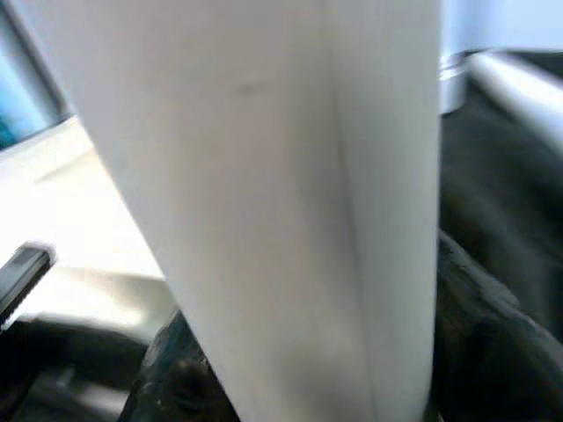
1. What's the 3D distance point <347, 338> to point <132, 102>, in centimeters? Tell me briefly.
A straight line from point <347, 338> to point <132, 102> would be 4.7 centimeters long.
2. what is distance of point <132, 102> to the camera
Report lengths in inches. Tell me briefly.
In this image, the depth of point <132, 102> is roughly 1.9 inches.
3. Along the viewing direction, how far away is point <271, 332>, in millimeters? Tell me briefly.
Point <271, 332> lies at roughly 55 millimeters from the camera.
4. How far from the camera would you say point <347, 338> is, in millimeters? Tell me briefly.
The camera sees point <347, 338> at a depth of 54 millimeters.
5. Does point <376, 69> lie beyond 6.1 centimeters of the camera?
No.
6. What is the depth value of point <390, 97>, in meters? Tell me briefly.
The depth of point <390, 97> is 0.050 meters.
